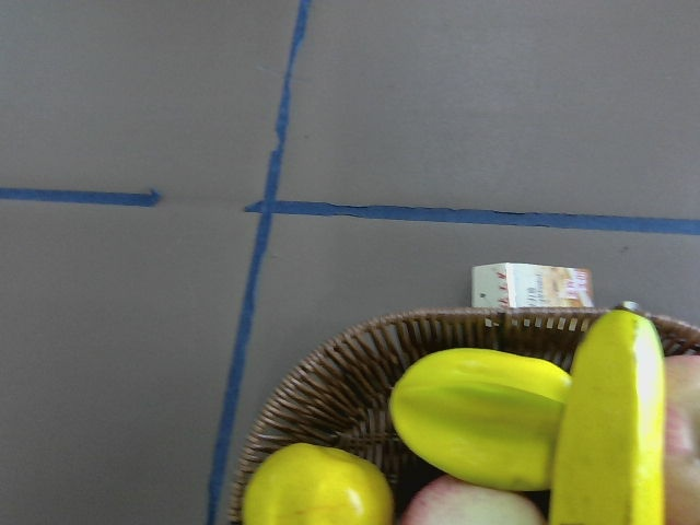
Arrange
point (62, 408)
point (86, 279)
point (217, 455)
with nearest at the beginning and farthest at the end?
point (217, 455) → point (62, 408) → point (86, 279)

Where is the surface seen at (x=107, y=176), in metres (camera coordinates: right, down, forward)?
(-0.187, -0.065, 0.388)

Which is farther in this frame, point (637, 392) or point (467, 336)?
point (467, 336)

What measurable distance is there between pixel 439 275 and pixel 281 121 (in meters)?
0.166

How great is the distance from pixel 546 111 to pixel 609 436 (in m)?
0.263

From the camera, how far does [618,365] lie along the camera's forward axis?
16.7 centimetres

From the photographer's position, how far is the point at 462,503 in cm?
20.8

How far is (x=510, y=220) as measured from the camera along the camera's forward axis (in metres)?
0.340

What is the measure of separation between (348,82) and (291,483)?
0.284 meters

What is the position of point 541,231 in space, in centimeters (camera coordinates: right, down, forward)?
(12.6, -2.0, 33.5)

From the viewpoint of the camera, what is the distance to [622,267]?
12.69 inches

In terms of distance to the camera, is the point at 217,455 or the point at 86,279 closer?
the point at 217,455

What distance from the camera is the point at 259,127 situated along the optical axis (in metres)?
0.383

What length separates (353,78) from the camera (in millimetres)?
384

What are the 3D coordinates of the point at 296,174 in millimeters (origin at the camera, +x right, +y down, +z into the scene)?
(-40, -63, 368)

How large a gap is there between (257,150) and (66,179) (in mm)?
153

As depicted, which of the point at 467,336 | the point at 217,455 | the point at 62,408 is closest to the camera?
the point at 467,336

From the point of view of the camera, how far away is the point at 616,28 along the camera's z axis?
0.368 metres

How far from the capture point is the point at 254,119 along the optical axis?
15.16 inches

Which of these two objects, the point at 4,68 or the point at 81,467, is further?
the point at 4,68

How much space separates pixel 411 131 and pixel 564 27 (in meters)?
0.139

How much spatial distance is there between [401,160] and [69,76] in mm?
288

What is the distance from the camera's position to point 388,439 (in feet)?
0.913
